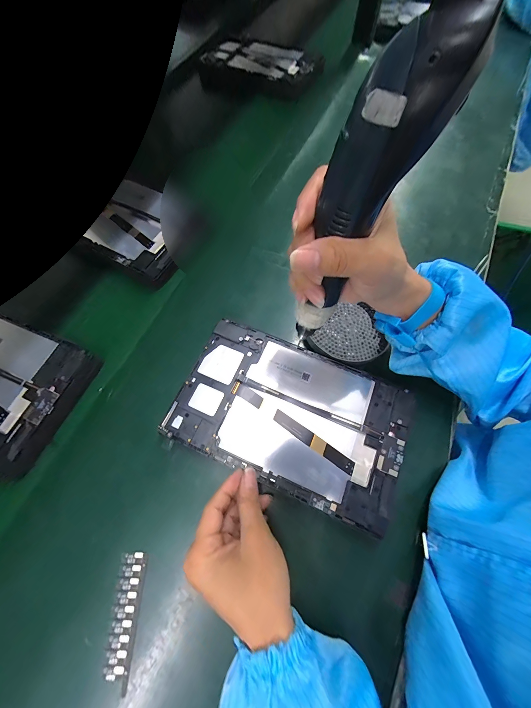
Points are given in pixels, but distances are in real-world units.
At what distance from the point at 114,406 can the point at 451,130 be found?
0.720 m

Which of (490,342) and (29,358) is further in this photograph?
(29,358)

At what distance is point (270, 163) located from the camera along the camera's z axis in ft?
1.561

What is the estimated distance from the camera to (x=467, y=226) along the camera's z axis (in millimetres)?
427

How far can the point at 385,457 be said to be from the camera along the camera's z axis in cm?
27.6

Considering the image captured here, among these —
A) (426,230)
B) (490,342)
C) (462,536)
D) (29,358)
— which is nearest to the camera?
(462,536)

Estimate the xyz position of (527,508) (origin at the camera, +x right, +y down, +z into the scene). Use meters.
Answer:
(0.189, 0.112, 0.196)

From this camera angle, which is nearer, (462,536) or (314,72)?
(462,536)

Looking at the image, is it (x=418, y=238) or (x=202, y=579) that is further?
(x=418, y=238)

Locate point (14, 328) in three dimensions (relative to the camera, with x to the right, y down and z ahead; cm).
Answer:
(-31.8, -3.2, 34.3)

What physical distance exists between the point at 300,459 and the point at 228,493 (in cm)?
7.9

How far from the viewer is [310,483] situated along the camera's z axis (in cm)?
26.8

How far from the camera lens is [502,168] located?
456 millimetres

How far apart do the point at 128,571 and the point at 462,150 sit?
741mm

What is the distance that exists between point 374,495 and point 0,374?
17.16 inches

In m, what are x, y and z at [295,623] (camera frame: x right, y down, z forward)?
(0.021, 0.195, 0.196)

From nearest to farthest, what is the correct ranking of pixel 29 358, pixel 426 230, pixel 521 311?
1. pixel 29 358
2. pixel 426 230
3. pixel 521 311

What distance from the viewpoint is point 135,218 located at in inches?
16.47

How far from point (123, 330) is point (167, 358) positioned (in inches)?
2.85

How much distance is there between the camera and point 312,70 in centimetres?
54.6

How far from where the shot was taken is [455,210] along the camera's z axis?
0.431 meters

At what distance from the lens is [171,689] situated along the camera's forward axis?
226 millimetres

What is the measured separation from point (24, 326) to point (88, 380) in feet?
0.381
